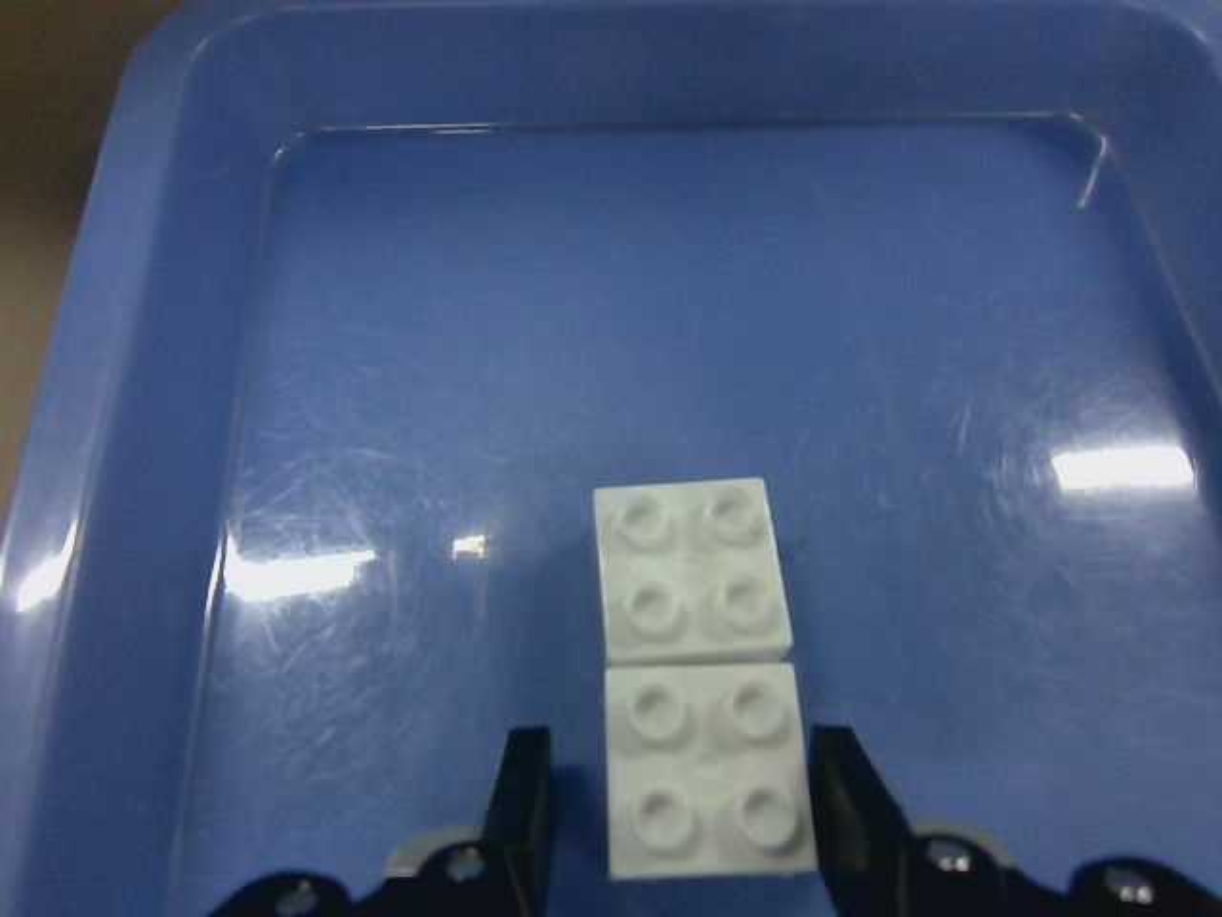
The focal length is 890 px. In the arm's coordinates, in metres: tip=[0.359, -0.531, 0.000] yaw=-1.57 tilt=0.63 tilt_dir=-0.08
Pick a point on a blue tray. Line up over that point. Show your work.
Blue tray: at (172, 478)
Where the gripper would land: (680, 778)
Offset right in the picture ≈ -0.096 m
Offset up in the picture ≈ 0.053 m
Picture right, in the arm's axes = (cos(yaw), sin(yaw)) = (cos(-1.57), sin(-1.57)) = (0.001, -1.000)
Picture up, in the arm's axes = (-sin(yaw), cos(yaw)) = (1.000, 0.001)
Move = offset right × picture right + offset up × picture up = -0.096 × (0.001, -1.000) + 0.053 × (1.000, 0.001) = (0.053, 0.096) m
Goal = tip + move = (0.359, -0.531) + (0.053, 0.096) = (0.412, -0.435) m
Length of the move = √(0.053² + 0.096²) = 0.110 m
Lined up before moving (within 0.02 m)? 0.110 ≥ 0.02, so no
